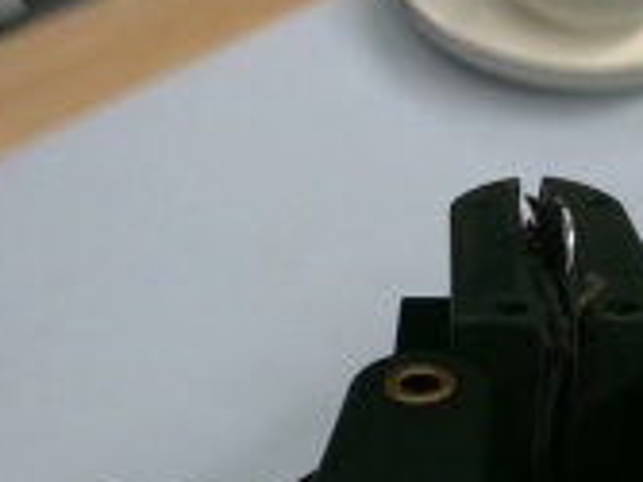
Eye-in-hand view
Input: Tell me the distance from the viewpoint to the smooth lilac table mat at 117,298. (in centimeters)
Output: About 32.7 cm.
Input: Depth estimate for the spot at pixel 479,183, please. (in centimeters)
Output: Approximately 34.3 cm.
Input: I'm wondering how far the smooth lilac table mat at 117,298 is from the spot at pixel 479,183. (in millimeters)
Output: ~148 mm
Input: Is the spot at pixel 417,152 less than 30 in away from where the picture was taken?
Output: Yes.
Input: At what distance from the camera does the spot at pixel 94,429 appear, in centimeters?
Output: Its depth is about 29.7 cm.
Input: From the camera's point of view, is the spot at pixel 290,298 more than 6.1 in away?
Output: Yes.
